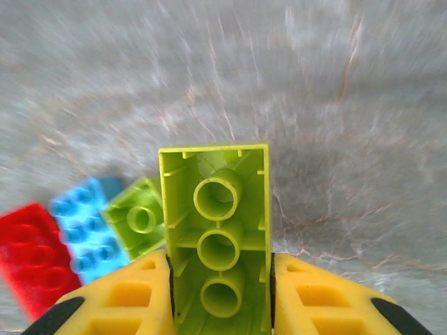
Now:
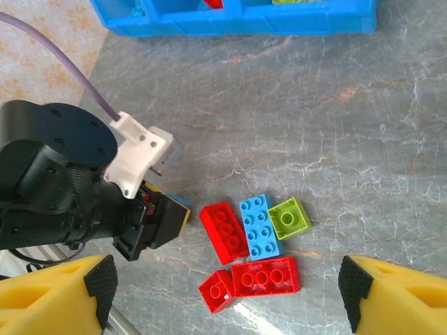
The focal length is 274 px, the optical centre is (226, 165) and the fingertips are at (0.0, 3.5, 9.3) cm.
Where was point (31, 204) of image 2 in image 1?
out of view
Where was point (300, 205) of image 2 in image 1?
[161, 190]
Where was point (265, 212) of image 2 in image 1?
[102, 214]
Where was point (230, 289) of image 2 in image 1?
out of view
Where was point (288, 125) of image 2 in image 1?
[127, 39]
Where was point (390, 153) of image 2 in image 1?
[308, 66]
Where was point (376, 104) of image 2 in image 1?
out of view
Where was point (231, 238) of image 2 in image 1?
[50, 272]
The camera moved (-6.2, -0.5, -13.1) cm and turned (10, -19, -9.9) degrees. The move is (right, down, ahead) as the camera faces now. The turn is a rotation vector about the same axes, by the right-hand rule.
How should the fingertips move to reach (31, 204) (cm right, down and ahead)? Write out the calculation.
Match in image 1: out of view, so can't triangulate
Estimated depth ≈ 18.6 cm
Right of the camera ≈ -13.4 cm
Down from the camera ≈ 2.7 cm
From the fingertips = (right, down, depth) − fingertips = (-13.4, 2.7, 18.6) − (0.0, 3.5, 9.3) = (-13.4, -0.8, 9.3) cm
If I closed now, would that point be between the fingertips? no
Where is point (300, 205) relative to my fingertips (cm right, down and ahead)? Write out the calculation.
Match in image 1: (161, 190)
Lens distortion: small
Without the rotation = (161, 190) rotated by (-10, 19, 9.9) degrees = (245, 235)
Shift in x = 245 − 300 = -55 px
Pixels from centre = 245 − 226 = 19 px
Depth = (focal length × move right − pixels from centre × move ahead) ÷ shift = (274 × (-6.2) − 19 × (-13.1)) ÷ (-55) = (-1698.8 − (-248.9)) ÷ (-55) = -1449.9 ÷ (-55) = 26.4 cm
Right of the camera = (x − centre x) × depth ÷ focal length = (300 − 226) × 26.4 ÷ 274 = 7.1 cm
Down from the camera = (y − centre y) × depth ÷ focal length = (205 − 165) × 26.4 ÷ 274 = 3.9 cm
From the fingertips = (right, down, depth) − fingertips = (7.1, 3.9, 26.4) − (0.0, 3.5, 9.3) = (7.1, 0.4, 17.1) cm
If I closed now, would that point be between the fingertips? no
